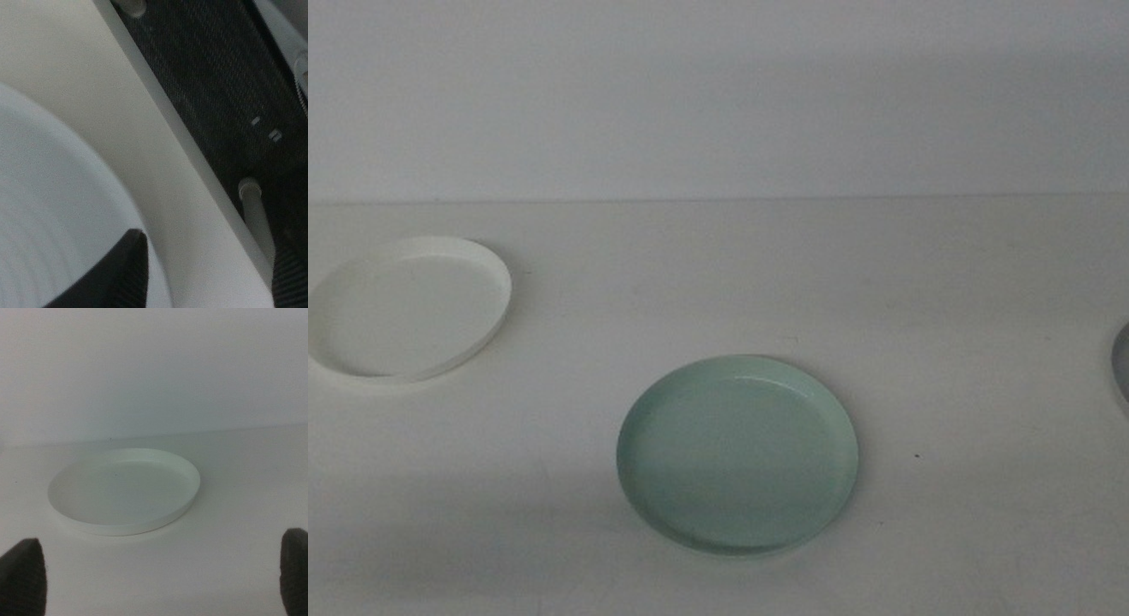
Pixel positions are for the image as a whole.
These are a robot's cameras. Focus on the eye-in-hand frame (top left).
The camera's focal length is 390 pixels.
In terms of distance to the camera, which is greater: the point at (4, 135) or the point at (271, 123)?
Looking at the point at (4, 135) and the point at (271, 123), the one further back is the point at (271, 123).

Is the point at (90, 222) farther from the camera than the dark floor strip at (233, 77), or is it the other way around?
Of the point at (90, 222) and the dark floor strip at (233, 77), the one sitting further away is the dark floor strip at (233, 77).

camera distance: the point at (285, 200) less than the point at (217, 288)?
No.

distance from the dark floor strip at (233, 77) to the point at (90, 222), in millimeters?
The actual distance between the dark floor strip at (233, 77) and the point at (90, 222) is close to 698 mm.

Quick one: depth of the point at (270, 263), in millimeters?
The depth of the point at (270, 263) is 163 mm.

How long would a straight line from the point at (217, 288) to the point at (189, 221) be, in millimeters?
The segment joining the point at (217, 288) and the point at (189, 221) has a length of 30 mm.

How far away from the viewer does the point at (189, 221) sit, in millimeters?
The point at (189, 221) appears at a camera distance of 150 mm.

